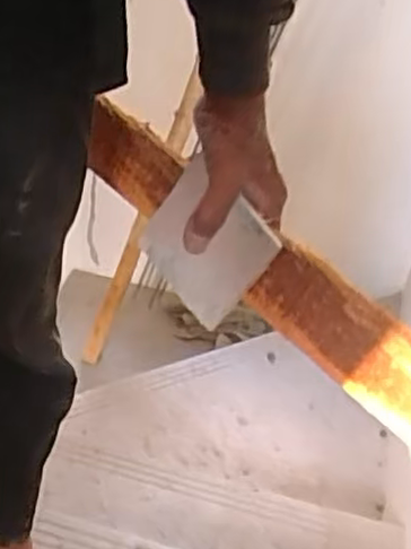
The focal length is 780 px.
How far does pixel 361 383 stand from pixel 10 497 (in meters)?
0.397

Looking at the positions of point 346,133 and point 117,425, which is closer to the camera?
point 117,425

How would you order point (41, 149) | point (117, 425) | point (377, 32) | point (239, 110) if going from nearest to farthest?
point (41, 149) → point (239, 110) → point (117, 425) → point (377, 32)

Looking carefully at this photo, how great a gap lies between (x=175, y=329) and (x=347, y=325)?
5.073 feet

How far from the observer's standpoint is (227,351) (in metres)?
1.792

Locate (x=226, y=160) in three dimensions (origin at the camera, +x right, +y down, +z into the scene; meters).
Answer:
(0.015, -0.084, 0.596)

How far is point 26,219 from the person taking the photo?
0.558 m

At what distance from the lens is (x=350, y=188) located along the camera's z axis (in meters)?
1.801

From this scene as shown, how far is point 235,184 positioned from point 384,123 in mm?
1267

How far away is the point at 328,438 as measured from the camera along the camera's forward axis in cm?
163.5

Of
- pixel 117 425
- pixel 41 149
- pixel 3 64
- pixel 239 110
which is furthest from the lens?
pixel 117 425

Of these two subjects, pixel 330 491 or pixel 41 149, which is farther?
pixel 330 491

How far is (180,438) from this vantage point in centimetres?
154.7

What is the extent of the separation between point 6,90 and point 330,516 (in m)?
0.968

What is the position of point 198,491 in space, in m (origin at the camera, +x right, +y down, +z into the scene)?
(-0.011, 0.358, 1.253)

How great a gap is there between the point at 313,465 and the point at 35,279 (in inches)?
43.44

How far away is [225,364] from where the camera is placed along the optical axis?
5.739 ft

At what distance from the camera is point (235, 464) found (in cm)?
152.9

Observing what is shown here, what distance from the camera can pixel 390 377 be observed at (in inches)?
21.01

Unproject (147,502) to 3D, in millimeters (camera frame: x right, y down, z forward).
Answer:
(-92, 362, 1204)

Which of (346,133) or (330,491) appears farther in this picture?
(346,133)

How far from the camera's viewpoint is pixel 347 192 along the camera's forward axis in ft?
5.911

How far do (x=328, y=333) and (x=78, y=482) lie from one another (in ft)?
2.574
